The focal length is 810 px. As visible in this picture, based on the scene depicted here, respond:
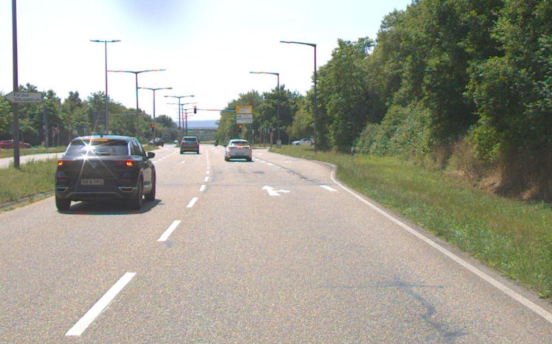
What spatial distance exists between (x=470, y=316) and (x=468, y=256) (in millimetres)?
3584

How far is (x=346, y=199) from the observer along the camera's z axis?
2006 cm

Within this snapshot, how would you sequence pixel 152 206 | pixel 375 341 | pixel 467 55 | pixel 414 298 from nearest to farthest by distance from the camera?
pixel 375 341
pixel 414 298
pixel 152 206
pixel 467 55

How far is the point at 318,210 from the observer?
17396 mm

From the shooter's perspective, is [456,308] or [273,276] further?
[273,276]

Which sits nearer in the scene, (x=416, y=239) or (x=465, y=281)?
(x=465, y=281)

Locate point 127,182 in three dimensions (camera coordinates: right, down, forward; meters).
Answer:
(-2.98, 0.20, 16.46)

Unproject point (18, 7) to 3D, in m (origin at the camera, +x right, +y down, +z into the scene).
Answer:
(-10.54, -6.43, 33.42)

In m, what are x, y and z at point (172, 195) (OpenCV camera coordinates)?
(-2.73, 0.59, 21.67)

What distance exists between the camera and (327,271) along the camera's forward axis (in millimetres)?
9451

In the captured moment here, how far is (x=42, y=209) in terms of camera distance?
17.7m

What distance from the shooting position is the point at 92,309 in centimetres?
744

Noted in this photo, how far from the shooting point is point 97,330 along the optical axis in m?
6.61

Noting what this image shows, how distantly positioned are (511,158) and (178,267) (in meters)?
18.5

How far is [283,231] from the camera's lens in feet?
43.6

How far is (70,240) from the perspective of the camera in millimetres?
12176

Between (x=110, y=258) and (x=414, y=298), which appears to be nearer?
(x=414, y=298)

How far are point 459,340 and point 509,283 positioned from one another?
2.49 m

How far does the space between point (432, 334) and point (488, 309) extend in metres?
0.94

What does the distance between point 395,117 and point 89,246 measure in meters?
51.3

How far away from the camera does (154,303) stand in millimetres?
7645

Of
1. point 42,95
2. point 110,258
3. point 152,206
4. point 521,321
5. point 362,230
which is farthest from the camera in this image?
point 42,95

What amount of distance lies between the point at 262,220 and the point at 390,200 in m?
4.75
